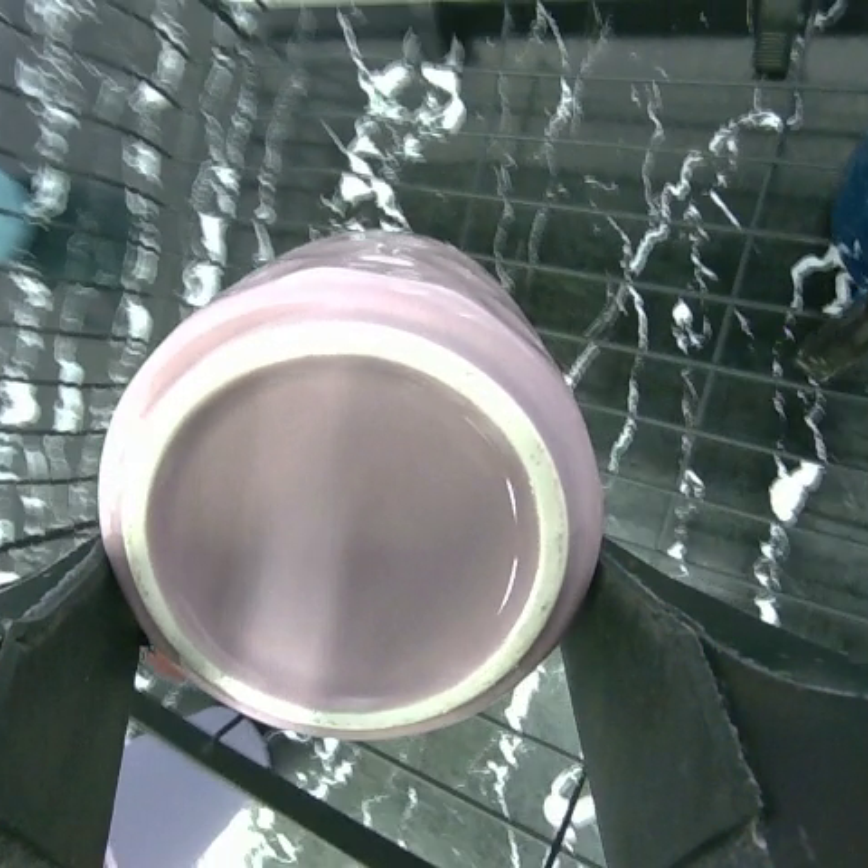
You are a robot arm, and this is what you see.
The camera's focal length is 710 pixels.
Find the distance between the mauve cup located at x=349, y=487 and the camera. 10.8 centimeters
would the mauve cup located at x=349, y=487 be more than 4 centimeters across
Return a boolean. true
